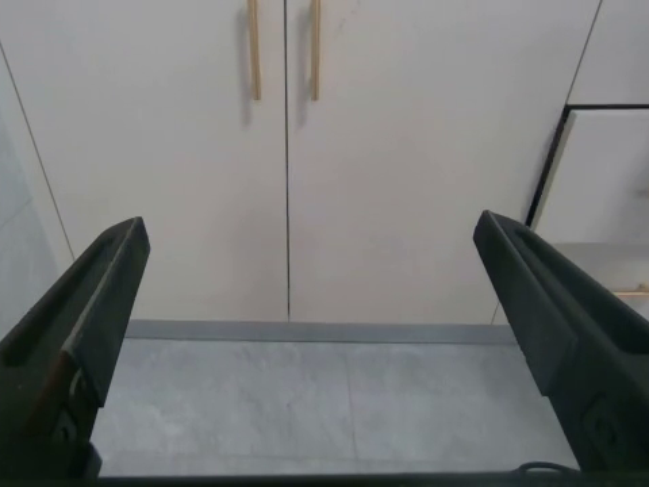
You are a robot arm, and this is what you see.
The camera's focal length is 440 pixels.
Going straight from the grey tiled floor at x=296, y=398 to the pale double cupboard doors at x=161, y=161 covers 527 mm.
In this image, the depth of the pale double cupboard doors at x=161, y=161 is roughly 682 mm.
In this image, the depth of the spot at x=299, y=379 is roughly 921 mm.
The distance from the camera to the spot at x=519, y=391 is 929 mm.
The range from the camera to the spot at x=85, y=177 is 685 mm.
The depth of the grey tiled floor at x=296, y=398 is 886 mm.
